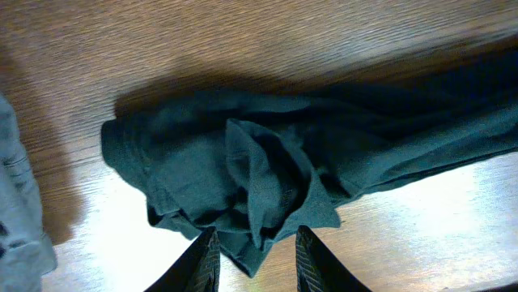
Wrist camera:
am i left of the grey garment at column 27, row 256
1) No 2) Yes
1
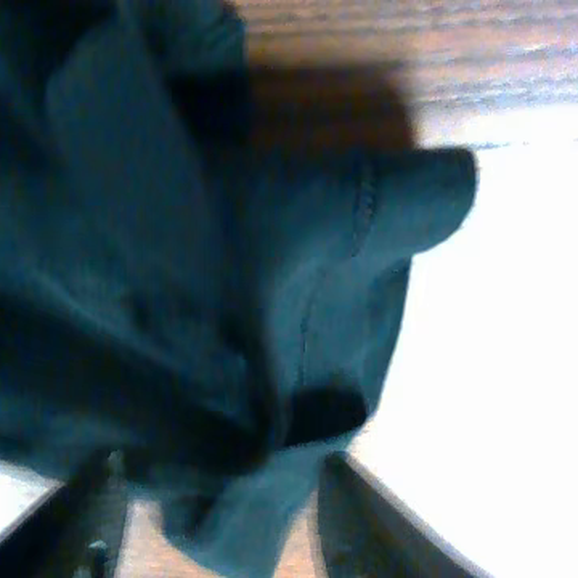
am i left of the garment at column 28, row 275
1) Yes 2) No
2
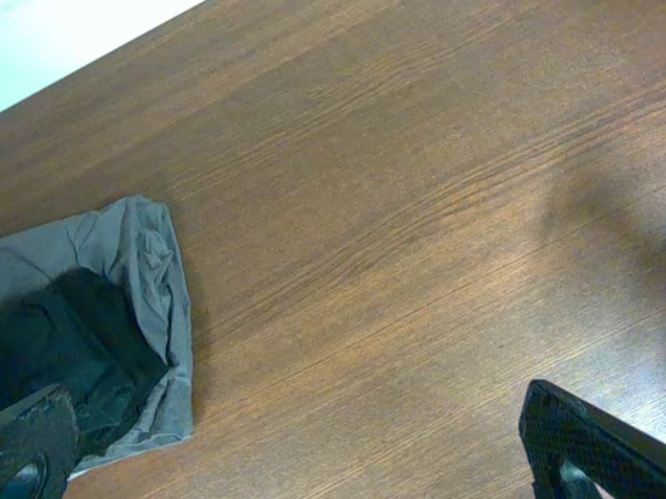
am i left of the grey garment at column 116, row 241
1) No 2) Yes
1
